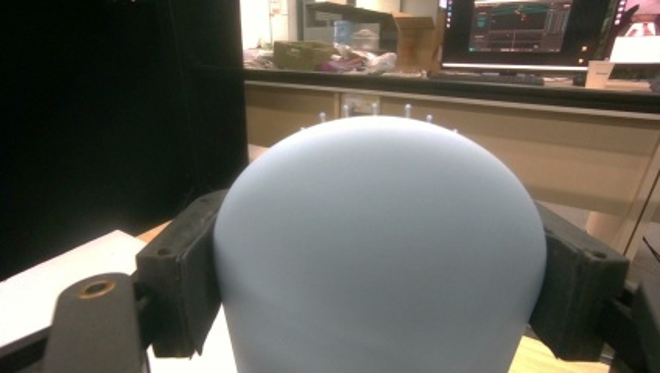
brush-like dome pixel:
(380, 249)
